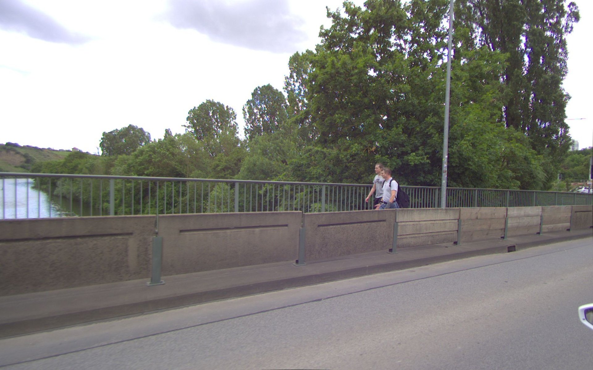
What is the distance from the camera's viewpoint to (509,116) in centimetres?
2435

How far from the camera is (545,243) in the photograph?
26.9 feet

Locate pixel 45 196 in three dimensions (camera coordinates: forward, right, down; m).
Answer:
(5.29, -4.39, 0.15)

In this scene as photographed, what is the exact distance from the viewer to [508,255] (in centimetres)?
680

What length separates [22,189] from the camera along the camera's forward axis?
5089 millimetres

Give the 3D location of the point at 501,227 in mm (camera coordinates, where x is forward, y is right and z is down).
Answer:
(8077, 5374, 1028)

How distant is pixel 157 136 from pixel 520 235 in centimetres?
6724

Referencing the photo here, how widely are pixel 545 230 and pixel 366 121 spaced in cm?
672

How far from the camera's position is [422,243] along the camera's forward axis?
675cm

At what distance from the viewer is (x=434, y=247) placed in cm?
645

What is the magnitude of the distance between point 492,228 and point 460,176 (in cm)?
462

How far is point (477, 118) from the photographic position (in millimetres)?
12508

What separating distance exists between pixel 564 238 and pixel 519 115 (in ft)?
55.6

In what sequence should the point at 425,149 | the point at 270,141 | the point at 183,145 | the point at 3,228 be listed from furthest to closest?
1. the point at 183,145
2. the point at 270,141
3. the point at 425,149
4. the point at 3,228

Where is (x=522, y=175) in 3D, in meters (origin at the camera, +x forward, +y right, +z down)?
(18.47, 13.58, -0.68)

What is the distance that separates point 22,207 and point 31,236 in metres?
2.65

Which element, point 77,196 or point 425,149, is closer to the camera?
point 77,196

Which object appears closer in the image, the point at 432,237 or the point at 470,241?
the point at 432,237

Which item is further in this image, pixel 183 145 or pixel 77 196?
pixel 183 145

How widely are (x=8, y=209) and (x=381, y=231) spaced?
6.48 metres

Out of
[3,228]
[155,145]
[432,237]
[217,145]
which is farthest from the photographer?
[155,145]

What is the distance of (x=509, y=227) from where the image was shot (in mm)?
8372

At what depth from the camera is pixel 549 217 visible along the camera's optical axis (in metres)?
9.69
